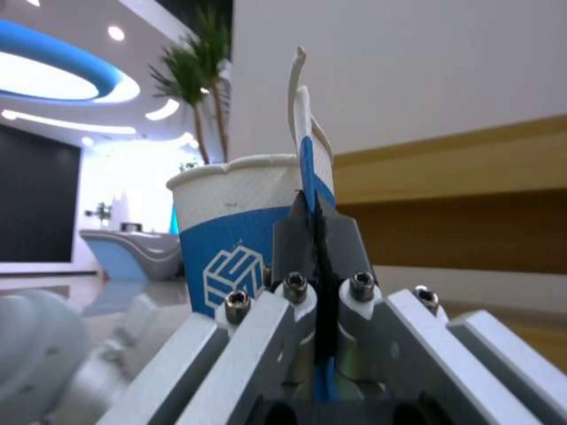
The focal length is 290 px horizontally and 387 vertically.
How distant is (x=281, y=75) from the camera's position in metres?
1.537

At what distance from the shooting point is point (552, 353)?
1.478ft
